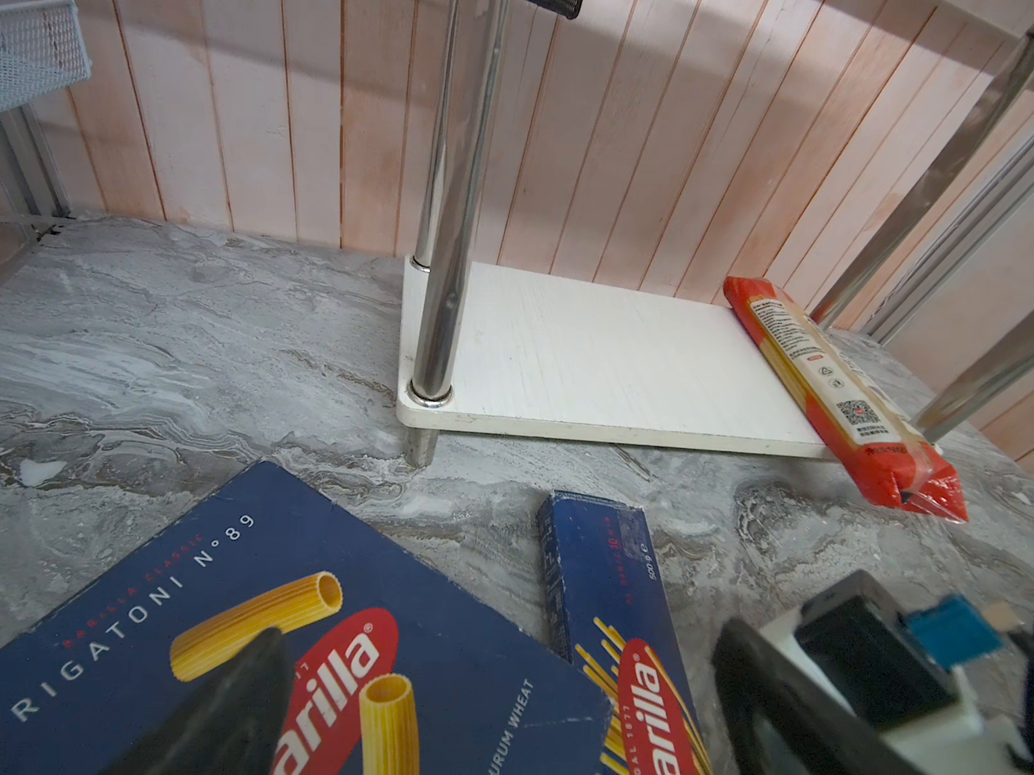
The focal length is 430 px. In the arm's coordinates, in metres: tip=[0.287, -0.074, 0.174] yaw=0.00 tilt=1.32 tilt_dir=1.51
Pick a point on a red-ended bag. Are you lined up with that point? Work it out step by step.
Red-ended bag: at (899, 472)
Where the gripper would land, going straight down: (438, 761)
Error right in the picture ≈ 0.323 m
Error up in the picture ≈ 0.168 m
Picture right, in the arm's axes = (cos(yaw), sin(yaw)) = (cos(0.00), sin(0.00)) = (1.000, 0.000)
Picture up, in the arm's axes = (-sin(yaw), cos(yaw)) = (0.000, 1.000)
Move = error right × picture right + error up × picture up = 0.323 × (1.000, 0.000) + 0.168 × (0.000, 1.000) = (0.323, 0.168) m
New position = tip + move = (0.287, -0.074) + (0.323, 0.168) = (0.610, 0.094) m
Distance to move = √(0.323² + 0.168²) = 0.364 m
Lined up (within 0.02 m)? 0.364 ≥ 0.02, so no
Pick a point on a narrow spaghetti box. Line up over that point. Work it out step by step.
Narrow spaghetti box: at (611, 628)
Where the gripper would land, going straight down: (438, 761)
Error right in the picture ≈ 0.092 m
Error up in the picture ≈ 0.064 m
Picture right, in the arm's axes = (cos(yaw), sin(yaw)) = (cos(0.00), sin(0.00)) = (1.000, 0.000)
Picture up, in the arm's axes = (-sin(yaw), cos(yaw)) = (0.000, 1.000)
Move = error right × picture right + error up × picture up = 0.092 × (1.000, 0.000) + 0.064 × (0.000, 1.000) = (0.092, 0.064) m
New position = tip + move = (0.287, -0.074) + (0.092, 0.064) = (0.379, -0.010) m
Distance to move = √(0.092² + 0.064²) = 0.112 m
Lined up already (within 0.02 m)? 0.112 ≥ 0.02, so no
